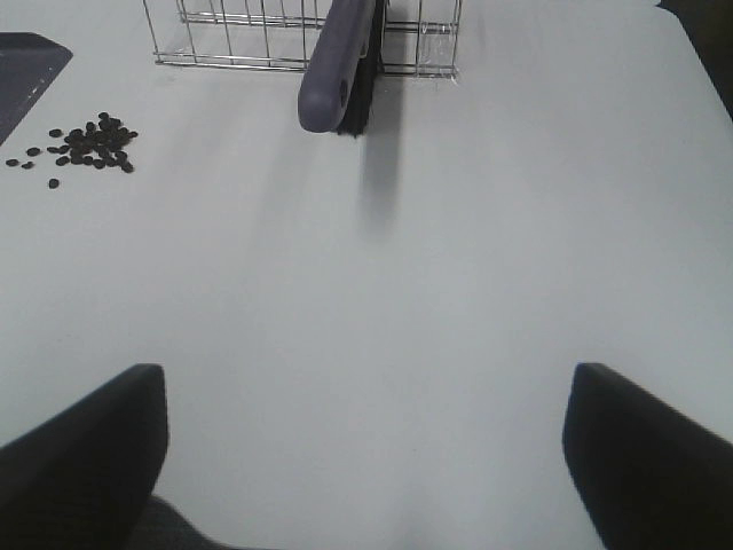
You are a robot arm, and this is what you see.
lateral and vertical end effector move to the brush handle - 19 mm to the left; 46 mm up.
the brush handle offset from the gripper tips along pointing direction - 254 mm.
